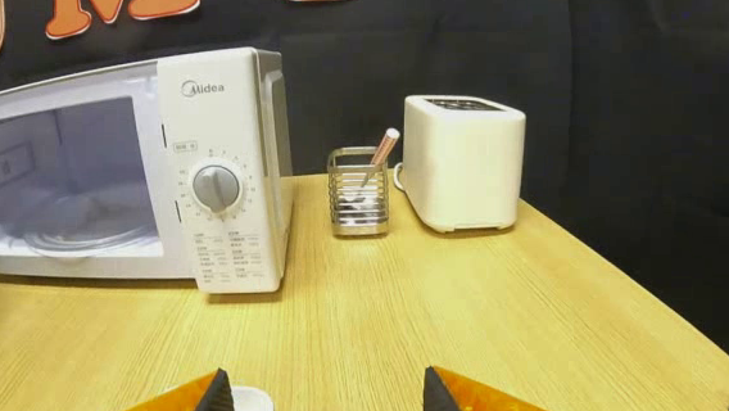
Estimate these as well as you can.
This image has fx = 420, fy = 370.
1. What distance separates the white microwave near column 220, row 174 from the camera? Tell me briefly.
301mm from the camera.
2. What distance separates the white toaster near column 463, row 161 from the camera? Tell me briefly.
436mm from the camera.
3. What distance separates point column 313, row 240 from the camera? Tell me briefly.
489mm from the camera.
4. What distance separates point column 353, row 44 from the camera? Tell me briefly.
678mm from the camera.
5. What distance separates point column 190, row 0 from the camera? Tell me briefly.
598mm from the camera.
